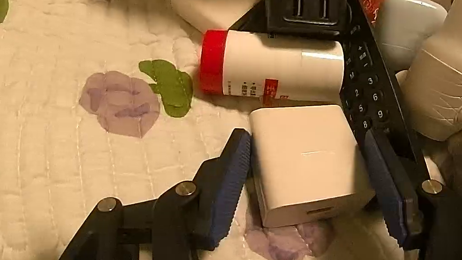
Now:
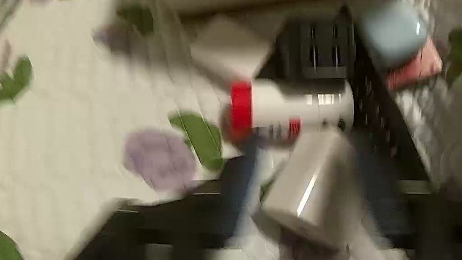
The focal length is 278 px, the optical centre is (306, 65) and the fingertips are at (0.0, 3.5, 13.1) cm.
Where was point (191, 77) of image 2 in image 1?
[170, 28]
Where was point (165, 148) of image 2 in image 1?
[128, 90]
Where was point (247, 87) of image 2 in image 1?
[222, 35]
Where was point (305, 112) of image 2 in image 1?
[286, 70]
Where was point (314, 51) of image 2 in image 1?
out of view
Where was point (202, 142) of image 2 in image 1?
[170, 91]
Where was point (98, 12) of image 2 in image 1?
out of view
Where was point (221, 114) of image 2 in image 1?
[196, 65]
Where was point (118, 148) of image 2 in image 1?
[78, 86]
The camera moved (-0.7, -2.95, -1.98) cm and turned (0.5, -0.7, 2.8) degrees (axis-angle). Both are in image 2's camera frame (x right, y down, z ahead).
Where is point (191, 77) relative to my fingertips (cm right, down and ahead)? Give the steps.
Same point in image 1: (170, 28)
Lens distortion: too large to triangulate
Depth by eye ≈ 19.2 cm
Right of the camera ≈ -8.5 cm
Down from the camera ≈ 0.9 cm
From the fingertips = (right, down, depth) - fingertips = (-8.5, 0.9, 19.2) - (0.0, 3.5, 13.1) = (-8.5, -2.6, 6.1) cm
Between the fingers? no
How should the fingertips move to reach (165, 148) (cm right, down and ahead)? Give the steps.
Same point in image 1: (128, 90)
Lens distortion: too large to triangulate
Depth by eye ≈ 14.2 cm
Right of the camera ≈ -8.2 cm
Down from the camera ≈ 4.8 cm
From the fingertips = (right, down, depth) - fingertips = (-8.2, 4.8, 14.2) - (0.0, 3.5, 13.1) = (-8.2, 1.3, 1.1) cm
Between the fingers? no
